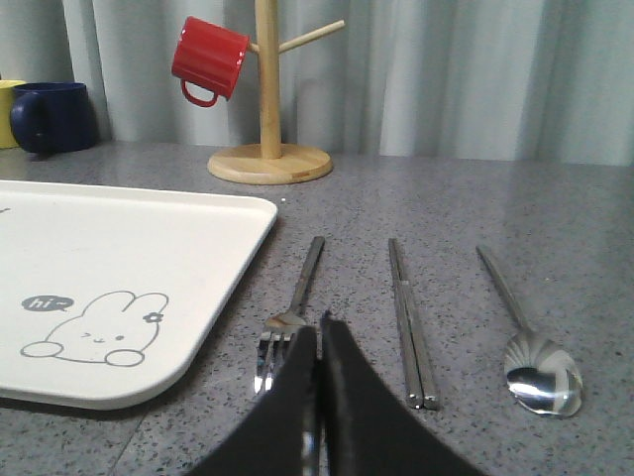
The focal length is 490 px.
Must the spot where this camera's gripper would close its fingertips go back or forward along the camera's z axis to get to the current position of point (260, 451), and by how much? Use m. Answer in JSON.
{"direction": "back", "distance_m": 0.050}

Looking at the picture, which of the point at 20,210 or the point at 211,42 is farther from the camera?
the point at 211,42

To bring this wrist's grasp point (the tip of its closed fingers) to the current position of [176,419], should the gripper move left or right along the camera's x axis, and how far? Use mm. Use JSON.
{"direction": "left", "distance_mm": 65}

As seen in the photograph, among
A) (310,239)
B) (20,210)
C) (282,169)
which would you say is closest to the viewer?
(310,239)

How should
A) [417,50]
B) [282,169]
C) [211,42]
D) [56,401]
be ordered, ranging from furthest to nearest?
[417,50]
[282,169]
[211,42]
[56,401]

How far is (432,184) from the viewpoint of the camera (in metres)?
0.544

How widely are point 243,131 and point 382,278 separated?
1.335 ft

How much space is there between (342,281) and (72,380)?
0.174 m

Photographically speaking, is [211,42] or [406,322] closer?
[406,322]

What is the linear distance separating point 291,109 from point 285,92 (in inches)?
0.93

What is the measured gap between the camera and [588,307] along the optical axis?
1.038ft

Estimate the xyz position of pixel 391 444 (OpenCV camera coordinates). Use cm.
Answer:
(1.1, 3.0, 6.7)

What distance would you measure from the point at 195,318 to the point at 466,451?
0.541ft

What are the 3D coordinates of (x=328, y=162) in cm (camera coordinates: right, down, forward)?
(1.7, -7.6, 57.6)

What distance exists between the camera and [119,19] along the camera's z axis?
2.120 ft

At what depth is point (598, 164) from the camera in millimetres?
631

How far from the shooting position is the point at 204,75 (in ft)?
1.687

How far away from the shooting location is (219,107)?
669 millimetres

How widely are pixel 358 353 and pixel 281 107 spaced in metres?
0.596

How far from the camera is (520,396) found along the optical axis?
23.8 cm

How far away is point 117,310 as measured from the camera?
0.987 feet

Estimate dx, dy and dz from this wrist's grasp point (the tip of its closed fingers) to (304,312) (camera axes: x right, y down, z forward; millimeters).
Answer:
(-9, 22, 188)

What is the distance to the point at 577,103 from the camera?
0.611 metres

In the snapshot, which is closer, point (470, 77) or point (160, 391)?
point (160, 391)

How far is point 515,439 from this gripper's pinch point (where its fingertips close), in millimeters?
145

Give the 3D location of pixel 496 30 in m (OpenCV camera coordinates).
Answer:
(0.218, -0.234, 0.586)

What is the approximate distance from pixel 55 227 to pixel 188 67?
0.211 m
